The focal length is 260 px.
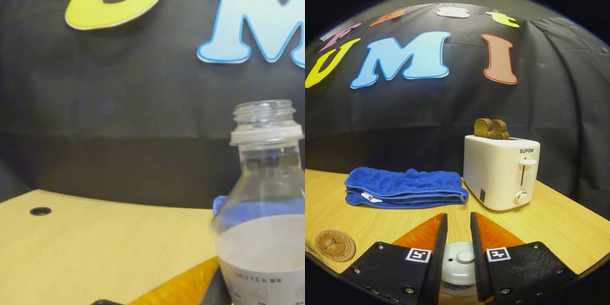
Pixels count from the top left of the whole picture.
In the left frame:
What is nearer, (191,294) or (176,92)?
(191,294)

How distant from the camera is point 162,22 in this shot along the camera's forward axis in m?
0.56

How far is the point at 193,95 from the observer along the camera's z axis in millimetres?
537

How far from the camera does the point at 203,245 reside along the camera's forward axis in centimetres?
40.9

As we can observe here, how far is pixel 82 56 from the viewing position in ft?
2.10

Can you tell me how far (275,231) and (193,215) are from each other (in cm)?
48.5

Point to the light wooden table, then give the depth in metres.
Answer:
(91,250), 0.407 metres

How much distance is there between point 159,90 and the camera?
564 millimetres

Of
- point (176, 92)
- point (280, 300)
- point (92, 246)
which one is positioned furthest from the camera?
point (176, 92)

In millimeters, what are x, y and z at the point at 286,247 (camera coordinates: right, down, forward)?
(46, 42, 79)

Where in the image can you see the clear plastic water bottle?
(280,250)

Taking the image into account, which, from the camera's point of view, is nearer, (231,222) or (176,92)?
(231,222)

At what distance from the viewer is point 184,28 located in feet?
1.78

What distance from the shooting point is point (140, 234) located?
1.542 ft

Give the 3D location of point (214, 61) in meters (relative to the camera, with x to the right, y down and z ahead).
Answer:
(0.123, -0.230, 0.517)

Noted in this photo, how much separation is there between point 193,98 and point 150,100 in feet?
0.34

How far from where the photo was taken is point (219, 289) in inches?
4.05

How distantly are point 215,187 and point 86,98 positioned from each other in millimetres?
408

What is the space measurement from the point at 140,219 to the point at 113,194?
118 millimetres
